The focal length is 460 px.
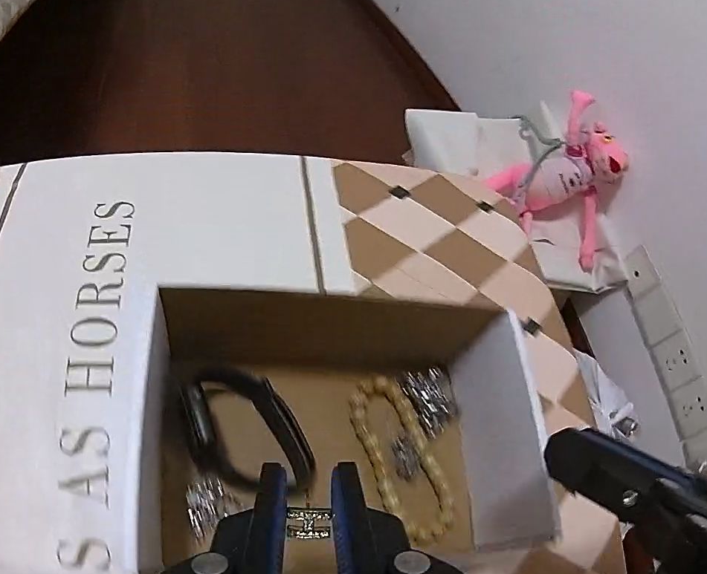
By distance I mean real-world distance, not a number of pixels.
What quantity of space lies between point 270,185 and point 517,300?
205 millimetres

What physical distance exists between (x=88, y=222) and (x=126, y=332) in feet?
0.31

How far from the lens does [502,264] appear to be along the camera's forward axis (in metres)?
0.36

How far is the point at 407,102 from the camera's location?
135.0cm

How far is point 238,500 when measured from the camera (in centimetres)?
20.3

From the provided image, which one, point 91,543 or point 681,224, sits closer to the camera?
point 91,543

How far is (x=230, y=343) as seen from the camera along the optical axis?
22.6 centimetres

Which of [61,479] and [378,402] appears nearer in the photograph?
[61,479]

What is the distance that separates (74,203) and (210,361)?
0.16 meters

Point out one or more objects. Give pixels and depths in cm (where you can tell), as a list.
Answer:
- yellow bead bracelet [399,447]
- black watch [241,428]: 22.5 cm
- open cardboard box [514,417]: 21.6 cm

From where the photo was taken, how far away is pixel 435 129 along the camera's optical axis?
89.2 cm

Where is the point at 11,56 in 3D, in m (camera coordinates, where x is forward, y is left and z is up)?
(1.061, 1.083, 0.838)

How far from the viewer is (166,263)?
0.887ft

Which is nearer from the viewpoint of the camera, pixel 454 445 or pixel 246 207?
pixel 454 445

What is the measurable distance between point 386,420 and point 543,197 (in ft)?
2.32

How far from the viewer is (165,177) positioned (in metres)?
0.31

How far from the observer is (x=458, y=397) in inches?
10.49

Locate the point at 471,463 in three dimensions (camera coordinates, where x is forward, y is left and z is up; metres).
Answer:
(0.245, -0.071, -0.100)
